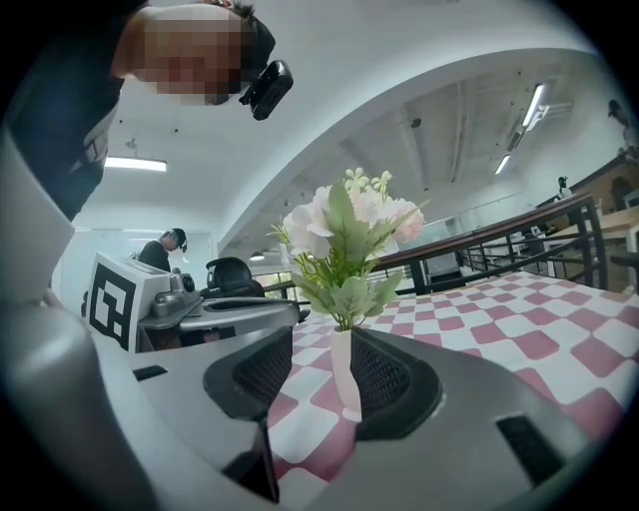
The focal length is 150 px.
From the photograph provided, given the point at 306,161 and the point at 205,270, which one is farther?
the point at 205,270

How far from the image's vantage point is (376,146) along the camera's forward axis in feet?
10.047

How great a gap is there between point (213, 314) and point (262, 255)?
22.129 feet

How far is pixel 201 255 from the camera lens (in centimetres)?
306.3

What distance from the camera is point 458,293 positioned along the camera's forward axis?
0.488 m

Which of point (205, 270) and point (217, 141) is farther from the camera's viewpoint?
point (205, 270)

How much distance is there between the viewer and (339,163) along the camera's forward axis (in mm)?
3529

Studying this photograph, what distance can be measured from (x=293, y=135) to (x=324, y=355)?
2098 millimetres

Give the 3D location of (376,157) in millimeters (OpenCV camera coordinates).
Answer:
(1475, -2534, 3451)

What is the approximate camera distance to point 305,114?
1418mm

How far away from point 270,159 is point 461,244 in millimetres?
2255

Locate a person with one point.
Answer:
(165,250)

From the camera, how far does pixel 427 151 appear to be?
124.91 inches

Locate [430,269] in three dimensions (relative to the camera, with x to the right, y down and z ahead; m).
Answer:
(4.936, 0.749, 5.891)

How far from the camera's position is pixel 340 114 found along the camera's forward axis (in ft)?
3.656

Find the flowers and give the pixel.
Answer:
[345, 235]

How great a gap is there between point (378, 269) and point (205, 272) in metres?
3.768

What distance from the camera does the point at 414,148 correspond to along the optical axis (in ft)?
10.187

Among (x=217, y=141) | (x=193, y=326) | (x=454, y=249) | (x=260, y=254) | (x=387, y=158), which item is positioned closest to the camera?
(x=193, y=326)

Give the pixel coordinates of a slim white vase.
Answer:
(342, 375)
